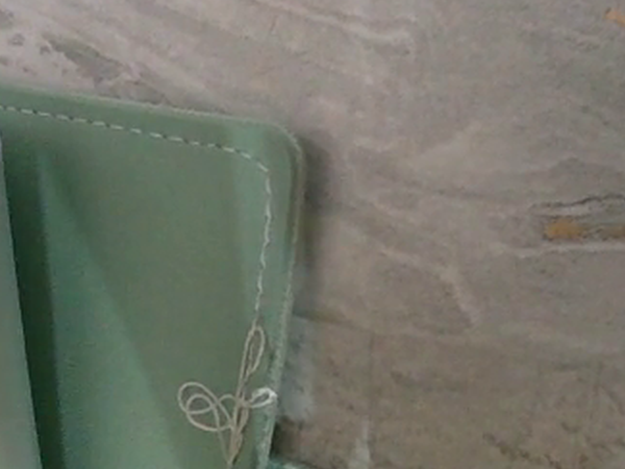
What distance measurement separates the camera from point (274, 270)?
3.61 inches

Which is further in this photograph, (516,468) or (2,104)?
(2,104)

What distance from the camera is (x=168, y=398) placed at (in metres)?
0.099

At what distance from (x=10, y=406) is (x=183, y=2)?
5.8cm

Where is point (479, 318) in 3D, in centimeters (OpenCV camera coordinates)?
(1.9, 1.0, 8.4)

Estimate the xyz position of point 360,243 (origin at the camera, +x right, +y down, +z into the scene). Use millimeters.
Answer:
(6, 1, 89)

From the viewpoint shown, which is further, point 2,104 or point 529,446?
point 2,104

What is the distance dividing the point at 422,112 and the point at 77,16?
50 mm

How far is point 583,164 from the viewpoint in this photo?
79 mm

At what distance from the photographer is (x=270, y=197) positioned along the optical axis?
91 millimetres

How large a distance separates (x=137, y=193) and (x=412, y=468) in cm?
4.9

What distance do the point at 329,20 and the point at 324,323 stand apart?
36 mm

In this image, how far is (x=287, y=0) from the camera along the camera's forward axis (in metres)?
0.091

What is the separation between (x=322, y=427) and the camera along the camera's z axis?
0.094 meters

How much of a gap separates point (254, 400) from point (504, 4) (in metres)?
0.055

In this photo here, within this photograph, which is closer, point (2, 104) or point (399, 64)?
point (399, 64)

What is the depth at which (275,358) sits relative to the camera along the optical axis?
0.305 ft

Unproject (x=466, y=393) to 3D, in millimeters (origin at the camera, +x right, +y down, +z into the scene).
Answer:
(18, 18, 86)

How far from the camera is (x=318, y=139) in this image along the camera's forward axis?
0.091 meters

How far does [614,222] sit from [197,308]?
1.99 inches

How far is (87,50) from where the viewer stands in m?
0.103
